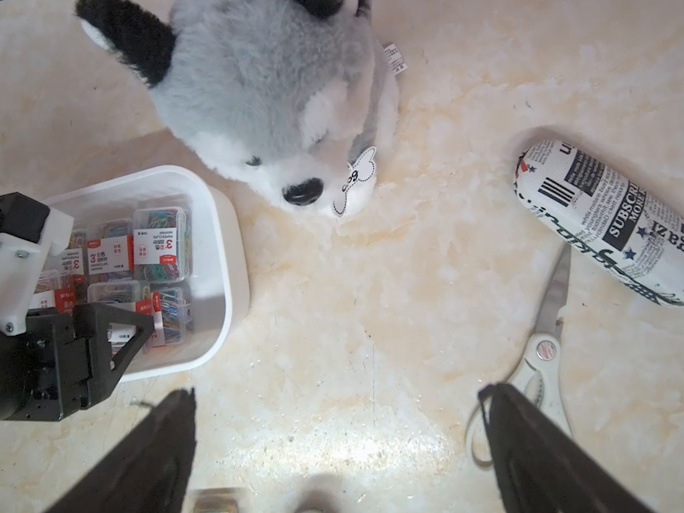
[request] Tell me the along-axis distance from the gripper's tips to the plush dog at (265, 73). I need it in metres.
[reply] 0.091 m.
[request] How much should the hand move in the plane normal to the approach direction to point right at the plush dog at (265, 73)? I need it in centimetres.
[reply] 3.1 cm to the left, 7.0 cm up.
